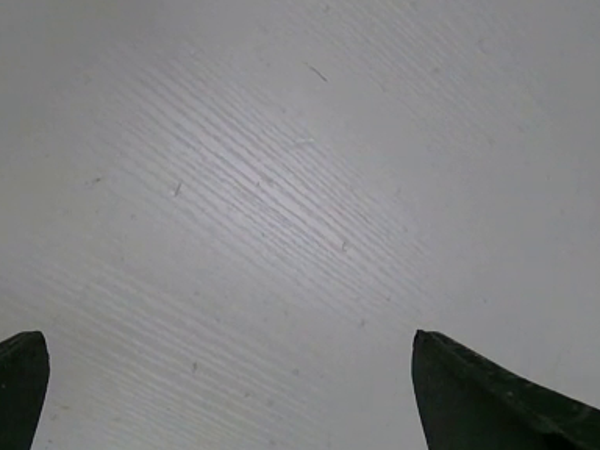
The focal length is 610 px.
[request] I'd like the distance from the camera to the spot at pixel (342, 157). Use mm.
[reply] ~302 mm.
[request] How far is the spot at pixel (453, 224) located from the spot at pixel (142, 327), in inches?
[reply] ~7 in.
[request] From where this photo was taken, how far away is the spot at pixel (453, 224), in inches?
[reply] ~13 in.
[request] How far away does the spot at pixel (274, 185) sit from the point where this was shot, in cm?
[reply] ~29 cm.
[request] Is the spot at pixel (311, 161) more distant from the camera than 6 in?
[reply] Yes.
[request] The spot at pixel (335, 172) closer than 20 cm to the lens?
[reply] No.
